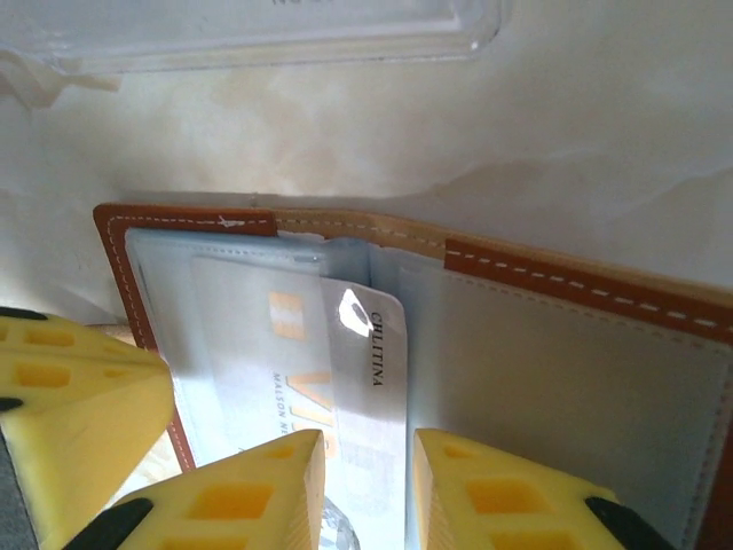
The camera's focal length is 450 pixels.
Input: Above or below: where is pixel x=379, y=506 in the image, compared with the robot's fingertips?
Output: below
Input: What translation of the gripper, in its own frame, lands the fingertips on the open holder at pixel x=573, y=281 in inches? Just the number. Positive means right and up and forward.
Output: 1.4, 1.5, 0.0
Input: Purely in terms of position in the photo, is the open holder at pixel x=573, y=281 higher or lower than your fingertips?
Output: higher
